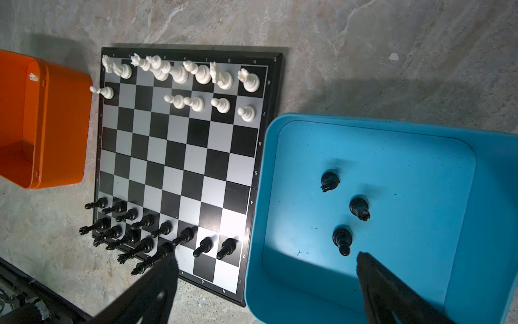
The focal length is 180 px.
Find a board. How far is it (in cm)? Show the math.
Pixel: (179, 160)
Opposite edges: (179, 268), (193, 50)
Apparent span = √((193 − 179)² + (268 − 50)²) = 218 px
Actual span ≈ 27.0 cm
Depth = focal length × actual span / apparent span = 180 × 27.0 / 218 = 22.3 cm
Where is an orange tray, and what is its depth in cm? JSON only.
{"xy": [53, 139], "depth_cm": 27.5}
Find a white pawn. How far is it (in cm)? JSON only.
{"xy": [106, 91], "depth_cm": 26.4}
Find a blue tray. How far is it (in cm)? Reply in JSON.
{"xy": [436, 177], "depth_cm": 17.2}
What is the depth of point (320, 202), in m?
0.20
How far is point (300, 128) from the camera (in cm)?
20.5
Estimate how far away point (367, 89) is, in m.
0.19
